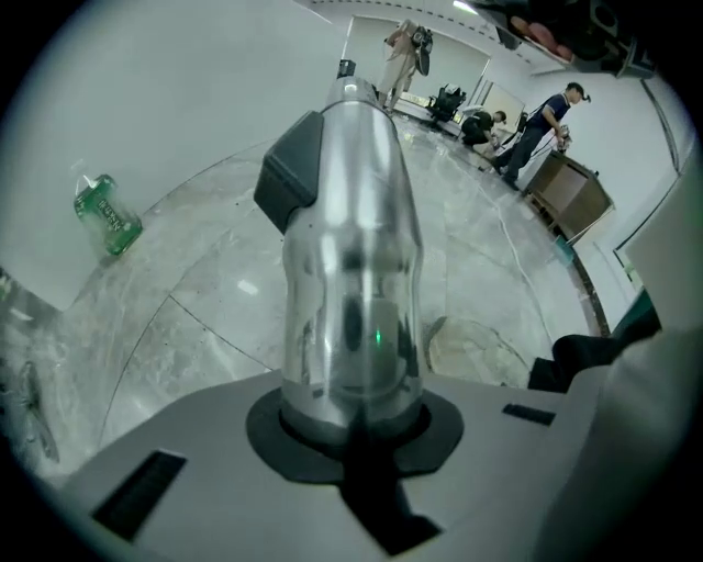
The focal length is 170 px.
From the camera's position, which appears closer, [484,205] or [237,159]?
[237,159]

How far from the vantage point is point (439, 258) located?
1.063 ft

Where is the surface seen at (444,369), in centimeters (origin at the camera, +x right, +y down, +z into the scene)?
(13.6, 13.1, 20.4)

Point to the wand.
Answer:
(352, 242)

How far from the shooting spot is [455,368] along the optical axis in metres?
0.208

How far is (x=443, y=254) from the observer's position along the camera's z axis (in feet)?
1.097

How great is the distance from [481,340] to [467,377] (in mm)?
76

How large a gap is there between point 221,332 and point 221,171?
0.459 m

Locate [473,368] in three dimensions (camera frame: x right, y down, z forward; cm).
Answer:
(19.8, 14.4, 21.1)

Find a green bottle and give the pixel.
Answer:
[107, 214]

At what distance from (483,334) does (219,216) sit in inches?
21.66

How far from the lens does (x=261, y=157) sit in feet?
1.388

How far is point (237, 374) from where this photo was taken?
0.512 feet

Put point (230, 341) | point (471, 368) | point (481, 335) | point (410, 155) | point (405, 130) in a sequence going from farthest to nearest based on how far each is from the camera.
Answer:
point (405, 130)
point (410, 155)
point (481, 335)
point (471, 368)
point (230, 341)

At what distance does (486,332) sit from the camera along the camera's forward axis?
0.251 m

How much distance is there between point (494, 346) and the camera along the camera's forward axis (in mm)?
238

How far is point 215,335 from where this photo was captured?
0.171 m

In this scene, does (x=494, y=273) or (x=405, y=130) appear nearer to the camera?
(x=494, y=273)

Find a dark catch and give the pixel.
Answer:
(290, 176)

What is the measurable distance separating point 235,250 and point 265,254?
0.173ft
